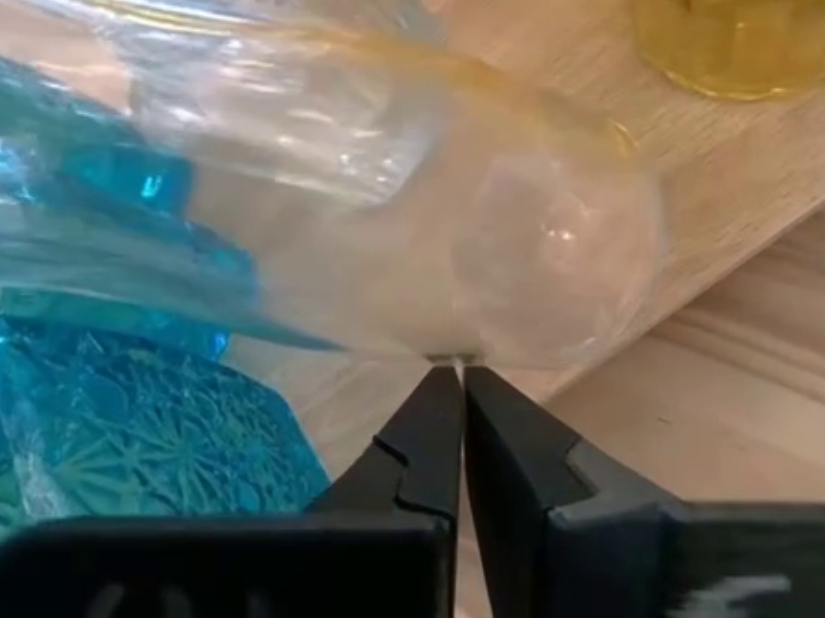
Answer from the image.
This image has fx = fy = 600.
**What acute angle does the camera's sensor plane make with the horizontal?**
26°

